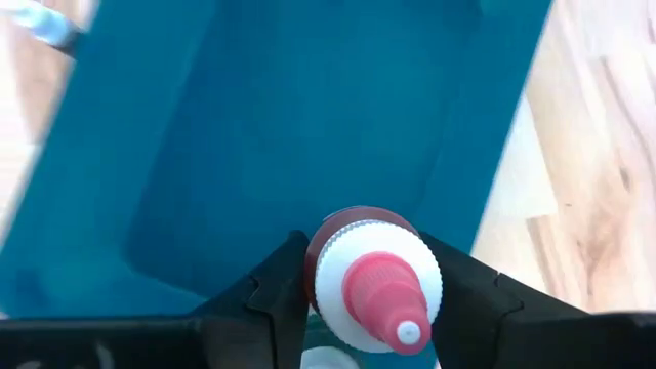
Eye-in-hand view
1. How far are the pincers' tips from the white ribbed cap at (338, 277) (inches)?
around 1.5 in
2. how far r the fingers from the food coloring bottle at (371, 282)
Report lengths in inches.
around 1.7 in
